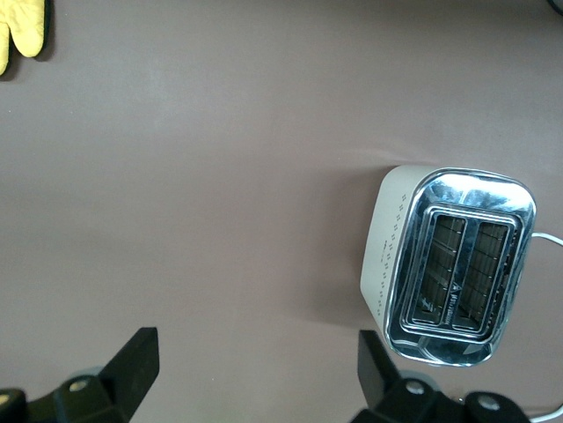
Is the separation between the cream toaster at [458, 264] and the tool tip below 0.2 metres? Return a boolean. false
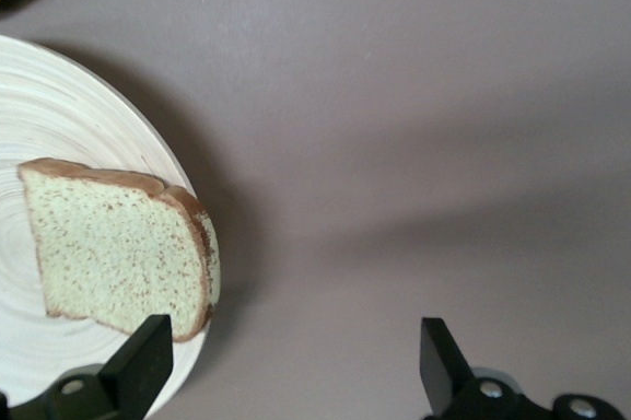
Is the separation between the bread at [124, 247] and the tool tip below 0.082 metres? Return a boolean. false
